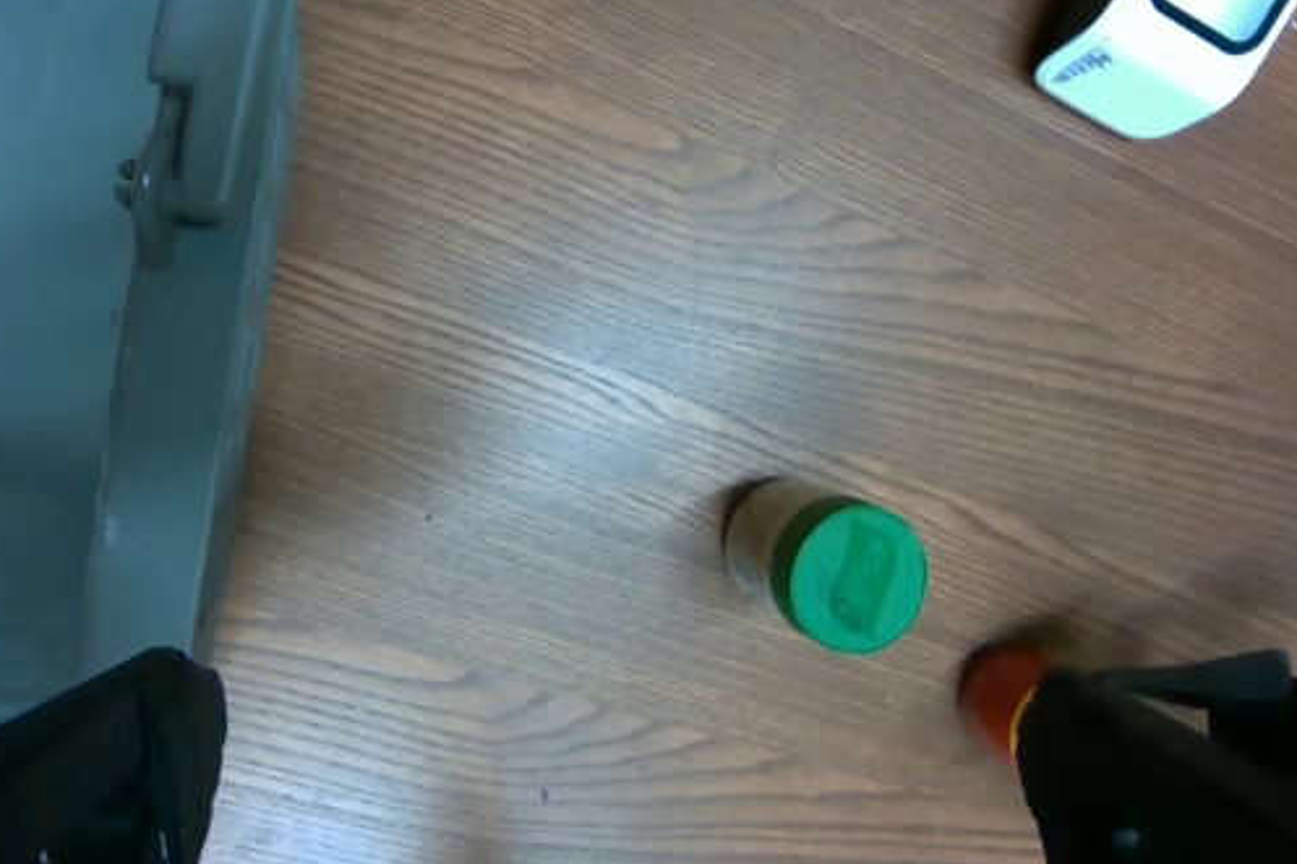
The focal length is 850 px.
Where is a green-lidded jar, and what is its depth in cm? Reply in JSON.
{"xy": [823, 552], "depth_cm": 36.0}
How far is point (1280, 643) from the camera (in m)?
0.523
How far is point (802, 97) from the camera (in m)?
0.438
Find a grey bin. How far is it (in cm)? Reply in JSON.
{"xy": [22, 319], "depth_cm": 35.9}
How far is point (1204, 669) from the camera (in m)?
0.393
